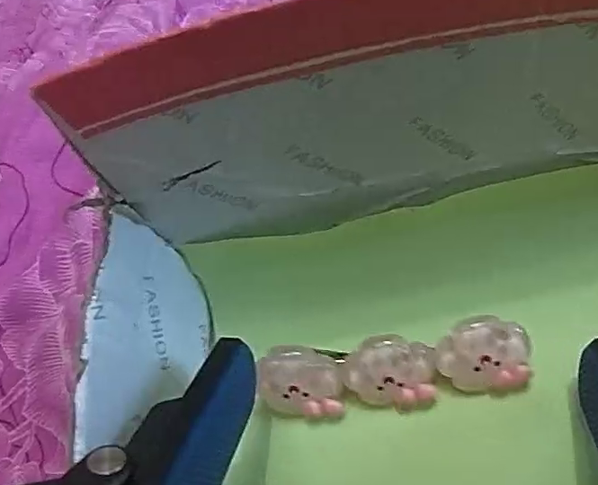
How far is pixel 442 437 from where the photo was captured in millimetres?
118

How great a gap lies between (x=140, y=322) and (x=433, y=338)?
0.227 ft

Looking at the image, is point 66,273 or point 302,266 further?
point 66,273

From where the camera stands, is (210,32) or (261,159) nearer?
(210,32)

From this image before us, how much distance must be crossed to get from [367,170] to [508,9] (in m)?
0.05

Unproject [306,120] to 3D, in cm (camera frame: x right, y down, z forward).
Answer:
(0.1, -2.4, 10.6)

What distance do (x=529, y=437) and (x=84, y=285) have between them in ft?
0.34

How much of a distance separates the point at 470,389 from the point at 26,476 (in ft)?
0.42

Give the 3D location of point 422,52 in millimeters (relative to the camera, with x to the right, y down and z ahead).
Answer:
(21, -33, 91)

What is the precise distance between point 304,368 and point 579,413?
0.07m

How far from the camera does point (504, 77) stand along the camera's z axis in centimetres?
9.7

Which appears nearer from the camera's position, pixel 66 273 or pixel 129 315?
pixel 129 315

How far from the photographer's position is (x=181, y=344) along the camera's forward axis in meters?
0.14

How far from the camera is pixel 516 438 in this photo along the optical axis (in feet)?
0.37

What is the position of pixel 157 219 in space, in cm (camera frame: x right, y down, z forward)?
(-3.5, -0.5, 13.2)

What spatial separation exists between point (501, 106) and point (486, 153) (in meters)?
0.02

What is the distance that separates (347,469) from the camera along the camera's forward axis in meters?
0.12

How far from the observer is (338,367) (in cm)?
12.9

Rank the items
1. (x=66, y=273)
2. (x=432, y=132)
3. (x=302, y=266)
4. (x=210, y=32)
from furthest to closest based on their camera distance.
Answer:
(x=66, y=273), (x=302, y=266), (x=432, y=132), (x=210, y=32)

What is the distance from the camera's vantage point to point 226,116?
10.3cm

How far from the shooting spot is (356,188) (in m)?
0.13

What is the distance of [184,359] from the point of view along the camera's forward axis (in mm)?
137

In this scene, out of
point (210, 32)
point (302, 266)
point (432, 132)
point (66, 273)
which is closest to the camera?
point (210, 32)
